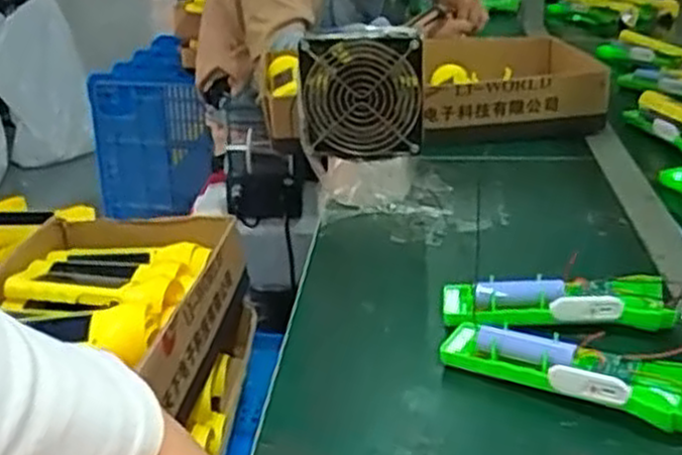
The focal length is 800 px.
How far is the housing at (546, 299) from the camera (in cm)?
59.8
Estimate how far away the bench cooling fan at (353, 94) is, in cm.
79.1
